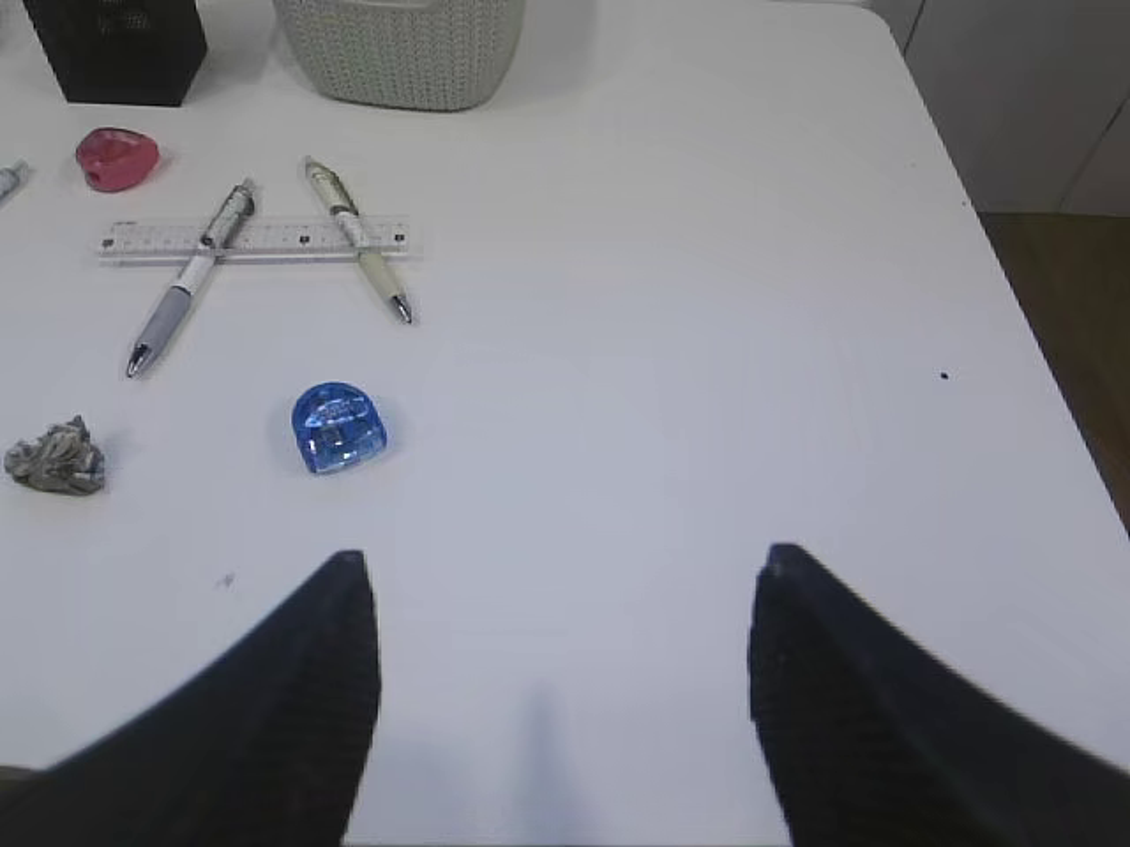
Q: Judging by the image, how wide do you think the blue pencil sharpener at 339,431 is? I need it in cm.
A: 3.5 centimetres
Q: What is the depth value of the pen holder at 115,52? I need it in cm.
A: 52.2 centimetres
